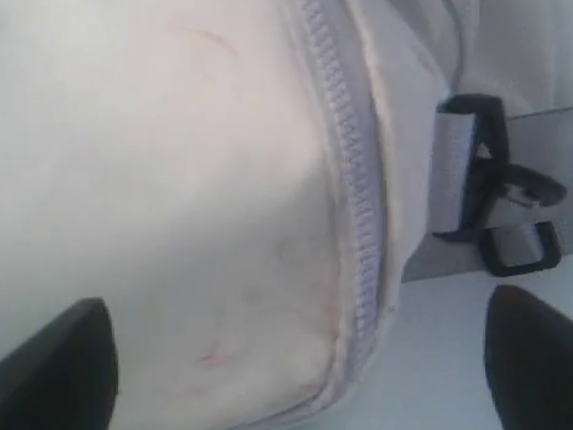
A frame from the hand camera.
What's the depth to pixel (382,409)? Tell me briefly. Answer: Depth: 270 mm.
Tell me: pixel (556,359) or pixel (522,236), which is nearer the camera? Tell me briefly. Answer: Pixel (556,359) is closest.
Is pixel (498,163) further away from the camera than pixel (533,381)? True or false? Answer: true
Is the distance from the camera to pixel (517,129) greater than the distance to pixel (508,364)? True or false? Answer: true
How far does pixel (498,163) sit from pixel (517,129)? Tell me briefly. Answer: The distance is about 43 mm.
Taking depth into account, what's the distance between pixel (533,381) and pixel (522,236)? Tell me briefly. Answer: It's about 172 mm.
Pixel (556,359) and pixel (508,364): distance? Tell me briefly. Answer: Roughly 18 mm in a straight line.
